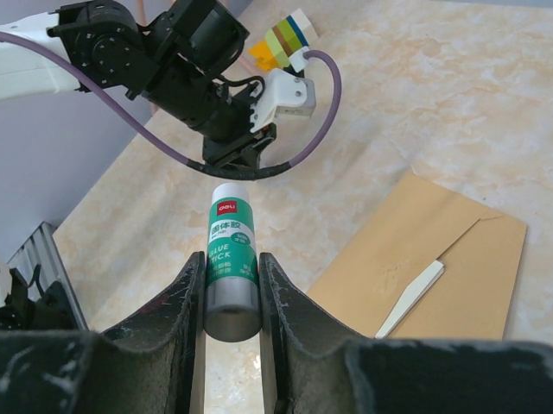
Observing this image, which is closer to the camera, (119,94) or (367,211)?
(367,211)

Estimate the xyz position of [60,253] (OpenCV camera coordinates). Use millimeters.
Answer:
(-429, 92, 703)

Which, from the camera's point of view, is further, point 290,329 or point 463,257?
point 463,257

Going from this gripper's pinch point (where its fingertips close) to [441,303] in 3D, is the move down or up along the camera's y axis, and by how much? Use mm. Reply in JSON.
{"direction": "down", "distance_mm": 67}

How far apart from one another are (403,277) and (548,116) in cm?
21.7

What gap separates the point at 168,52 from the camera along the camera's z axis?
0.349 meters

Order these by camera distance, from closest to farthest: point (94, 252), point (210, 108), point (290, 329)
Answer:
point (290, 329) < point (210, 108) < point (94, 252)

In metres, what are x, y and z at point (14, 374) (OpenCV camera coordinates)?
(-0.022, 0.014, 0.029)

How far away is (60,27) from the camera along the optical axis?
11.62 inches

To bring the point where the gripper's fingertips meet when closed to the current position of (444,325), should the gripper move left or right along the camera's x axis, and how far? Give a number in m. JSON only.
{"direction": "right", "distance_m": 0.165}

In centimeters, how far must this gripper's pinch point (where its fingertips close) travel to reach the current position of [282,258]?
31.4

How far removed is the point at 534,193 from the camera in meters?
0.363

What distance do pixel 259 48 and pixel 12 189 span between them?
0.571m

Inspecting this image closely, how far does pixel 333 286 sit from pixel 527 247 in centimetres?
18.0

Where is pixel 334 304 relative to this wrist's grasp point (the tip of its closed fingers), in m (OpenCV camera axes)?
(0.077, 0.081, 0.251)

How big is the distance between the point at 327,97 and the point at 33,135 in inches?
22.71

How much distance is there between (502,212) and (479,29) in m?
0.258

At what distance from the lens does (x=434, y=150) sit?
0.432 meters

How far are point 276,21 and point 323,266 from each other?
20.67 inches

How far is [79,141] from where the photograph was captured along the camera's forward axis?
764 millimetres

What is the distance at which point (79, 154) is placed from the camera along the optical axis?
77.7cm

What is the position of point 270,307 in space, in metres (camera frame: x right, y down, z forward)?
(-0.002, 0.024, 0.091)

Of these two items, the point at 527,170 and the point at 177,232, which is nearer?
the point at 527,170

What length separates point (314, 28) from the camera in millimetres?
650

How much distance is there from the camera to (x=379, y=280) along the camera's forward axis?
38.9cm

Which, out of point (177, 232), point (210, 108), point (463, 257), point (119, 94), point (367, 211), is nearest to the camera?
point (463, 257)

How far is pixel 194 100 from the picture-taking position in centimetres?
38.3
